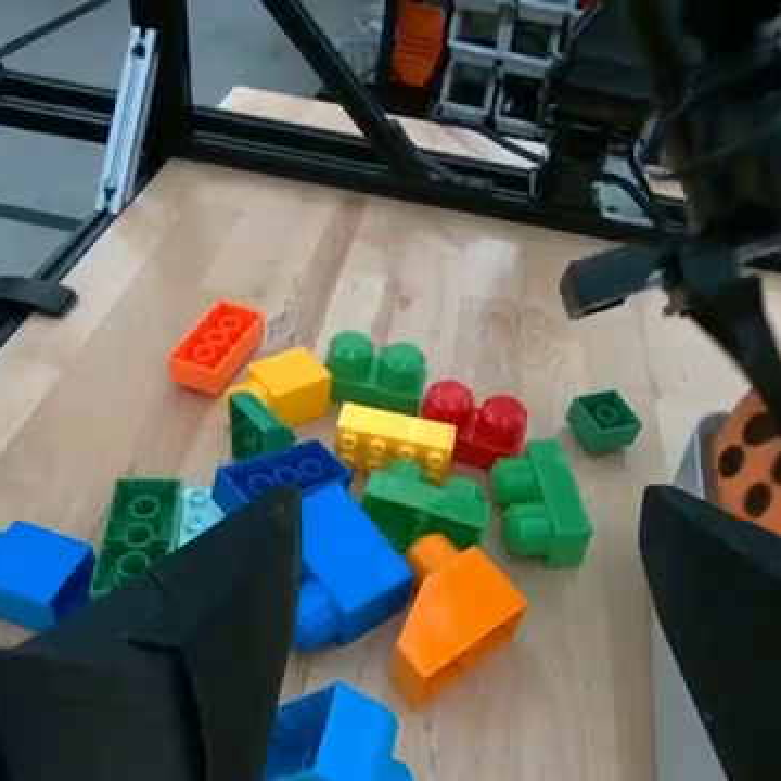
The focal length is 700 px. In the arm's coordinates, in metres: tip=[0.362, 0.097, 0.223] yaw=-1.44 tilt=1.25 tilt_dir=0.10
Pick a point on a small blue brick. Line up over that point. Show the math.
Small blue brick: at (22, 567)
Going straight down, the gripper lands: below the image
Gap right in the image ≈ -0.158 m
Gap up in the image ≈ 0.109 m
Image right, in the arm's axes = (cos(yaw), sin(yaw)) = (cos(-1.44), sin(-1.44)) = (0.130, -0.991)
Image up, in the arm's axes = (-sin(yaw), cos(yaw)) = (0.991, 0.130)
Move = gap right * image right + gap up * image up = -0.158 * (0.130, -0.991) + 0.109 * (0.991, 0.130) = (0.087, 0.171) m
Target = tip + move = (0.362, 0.097) + (0.087, 0.171) = (0.449, 0.268) m
Length of the move = sqrt(0.087^2 + 0.171^2) = 0.192 m
Lined up before the move (within 0.02 m)? 0.192 >= 0.02, so no
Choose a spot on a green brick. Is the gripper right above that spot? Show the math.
Green brick: at (378, 380)
Going straight down, the gripper lands: below the image
Gap right in the image ≈ -0.012 m
Gap up in the image ≈ 0.262 m
Image right, in the arm's axes = (cos(yaw), sin(yaw)) = (cos(-1.44), sin(-1.44)) = (0.130, -0.991)
Image up, in the arm's axes = (-sin(yaw), cos(yaw)) = (0.991, 0.130)
Move = gap right * image right + gap up * image up = -0.012 * (0.130, -0.991) + 0.262 * (0.991, 0.130) = (0.258, 0.046) m
Target = tip + move = (0.362, 0.097) + (0.258, 0.046) = (0.620, 0.143) m
Length of the move = sqrt(0.258^2 + 0.046^2) = 0.262 m
Lined up (within 0.02 m)? 0.262 >= 0.02, so no
